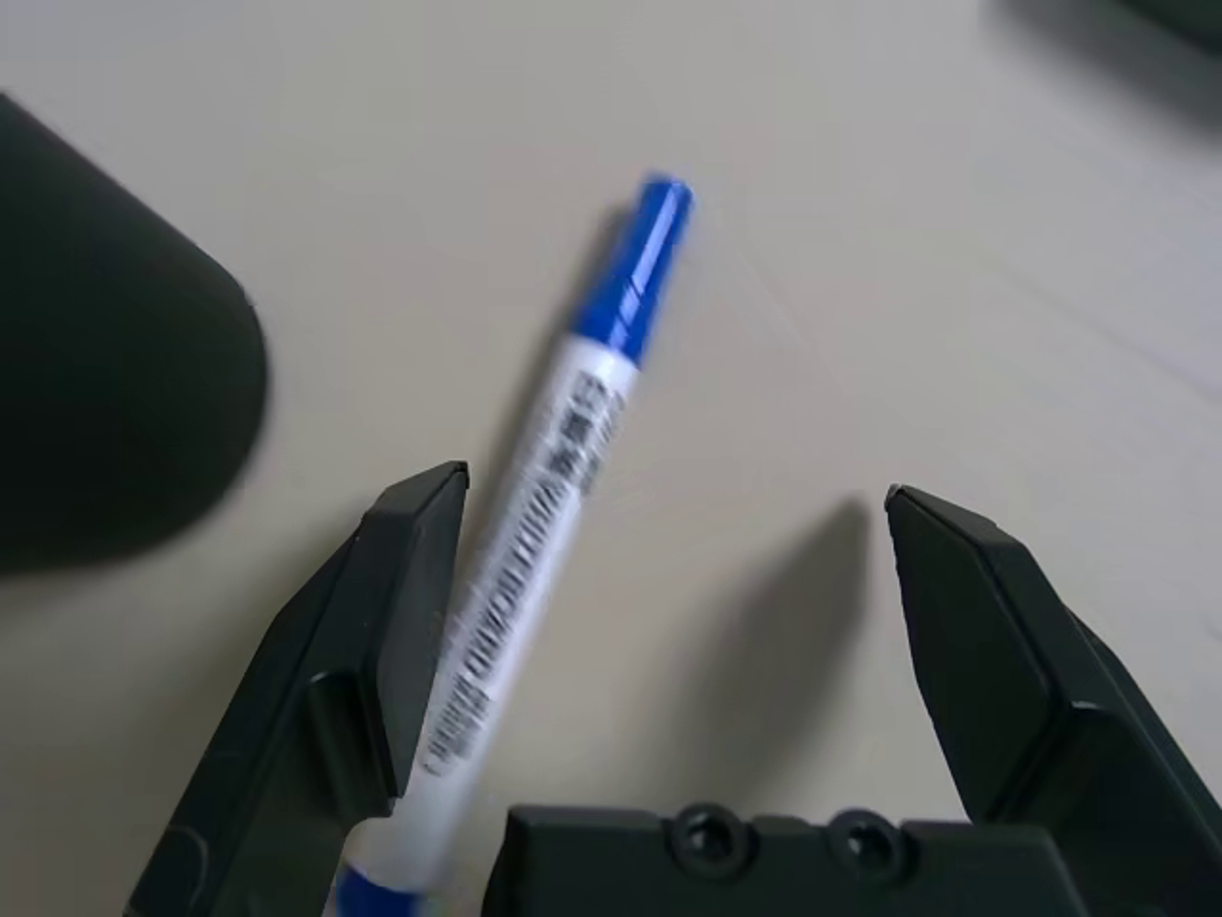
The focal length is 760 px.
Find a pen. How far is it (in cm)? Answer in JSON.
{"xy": [396, 854], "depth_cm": 12.9}
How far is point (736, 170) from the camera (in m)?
0.139
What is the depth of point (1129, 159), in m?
0.137
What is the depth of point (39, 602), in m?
0.136
